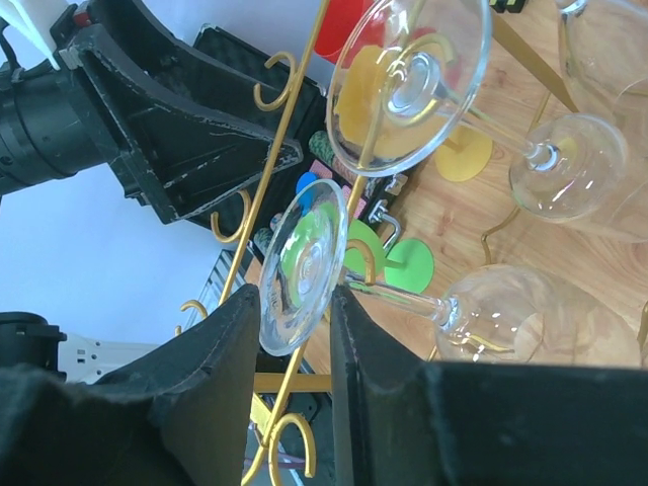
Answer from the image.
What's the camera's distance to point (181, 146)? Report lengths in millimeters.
around 221 millimeters
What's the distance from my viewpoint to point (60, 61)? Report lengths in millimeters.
around 187 millimeters
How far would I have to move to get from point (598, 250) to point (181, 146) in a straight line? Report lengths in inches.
around 15.1 inches
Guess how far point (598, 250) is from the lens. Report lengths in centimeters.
around 41.0 centimeters
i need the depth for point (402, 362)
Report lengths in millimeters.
around 81 millimeters
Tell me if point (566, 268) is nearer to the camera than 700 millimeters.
yep
